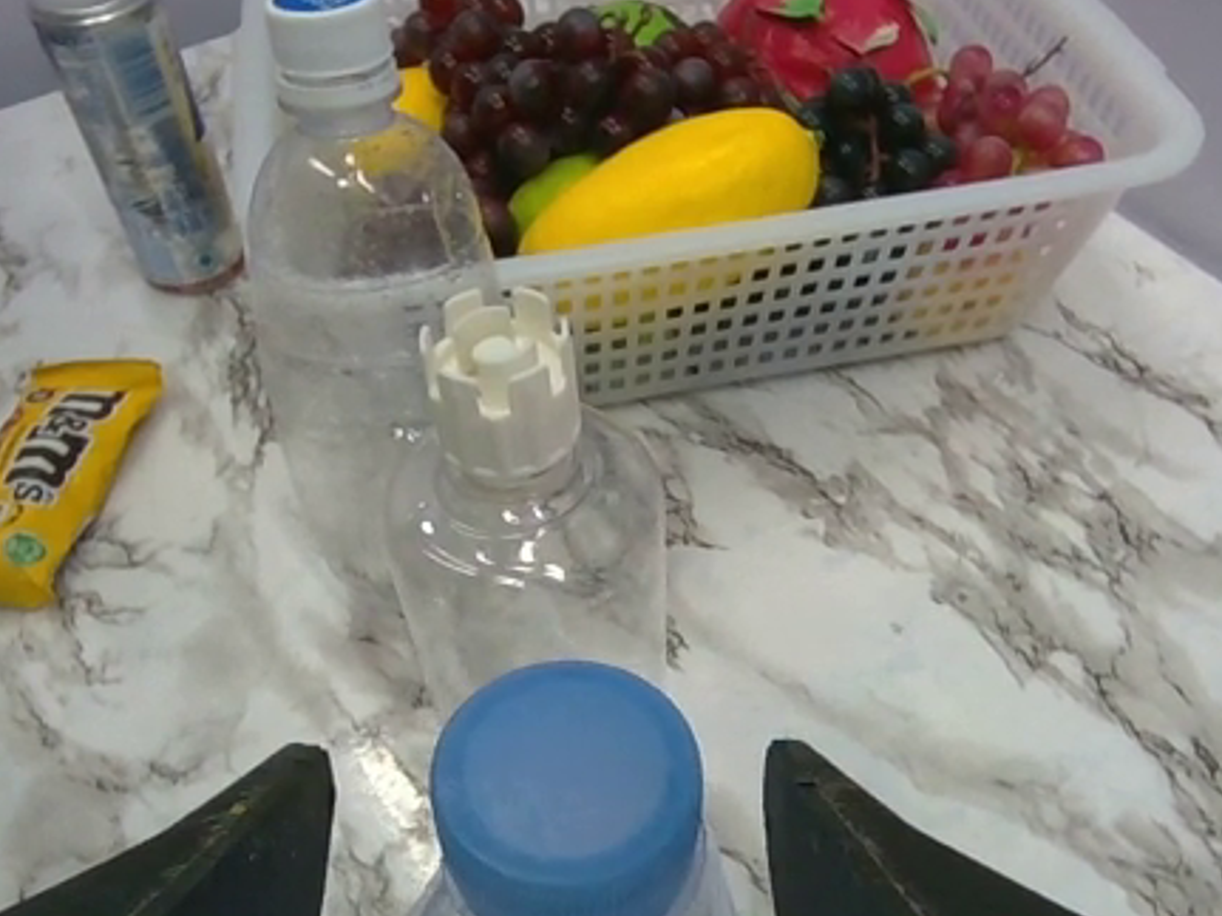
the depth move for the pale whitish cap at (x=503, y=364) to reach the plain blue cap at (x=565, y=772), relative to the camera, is closer
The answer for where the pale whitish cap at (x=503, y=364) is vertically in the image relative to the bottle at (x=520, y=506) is up.
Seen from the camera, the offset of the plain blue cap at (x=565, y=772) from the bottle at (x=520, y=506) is 0.012 meters to the right, 0.043 meters down and 0.115 meters back.
